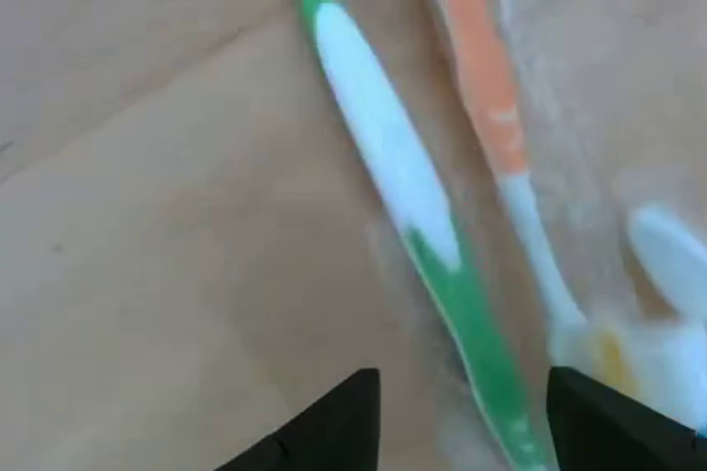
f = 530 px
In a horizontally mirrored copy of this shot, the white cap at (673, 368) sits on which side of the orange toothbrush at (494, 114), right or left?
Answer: left
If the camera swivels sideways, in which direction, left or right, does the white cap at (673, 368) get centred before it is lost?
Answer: right
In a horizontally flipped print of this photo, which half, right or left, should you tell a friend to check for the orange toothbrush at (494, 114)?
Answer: left
